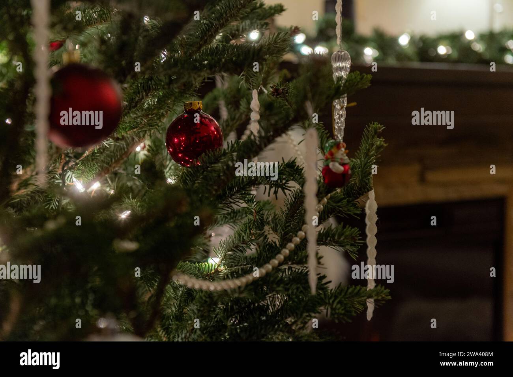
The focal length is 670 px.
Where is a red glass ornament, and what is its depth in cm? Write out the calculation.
Location: (83, 101)
Endpoints: (75, 146), (90, 67)
Apparent size = √((90 − 75)² + (146 − 67)²) = 80 px
Physical size ≈ 6.7 cm
Distance from the camera = focal length × physical size ÷ apparent size = 670 × 6.7 ÷ 80 = 56.1 cm
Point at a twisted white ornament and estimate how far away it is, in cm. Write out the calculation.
Location: (371, 245)
Endpoints: (369, 320), (371, 190)
Apparent size = √((371 − 369)² + (320 − 190)²) = 130 px
Physical size ≈ 13.5 cm
Distance from the camera = focal length × physical size ÷ apparent size = 670 × 13.5 ÷ 130 = 69.6 cm
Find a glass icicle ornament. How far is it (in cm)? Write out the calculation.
Location: (339, 103)
Endpoints: (339, 140), (340, 49)
Apparent size = √((340 − 339)² + (140 − 49)²) = 91 px
Physical size ≈ 10.1 cm
Distance from the camera = focal length × physical size ÷ apparent size = 670 × 10.1 ÷ 91 = 74.4 cm
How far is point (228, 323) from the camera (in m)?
0.644
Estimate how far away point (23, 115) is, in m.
0.530
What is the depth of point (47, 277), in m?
0.471
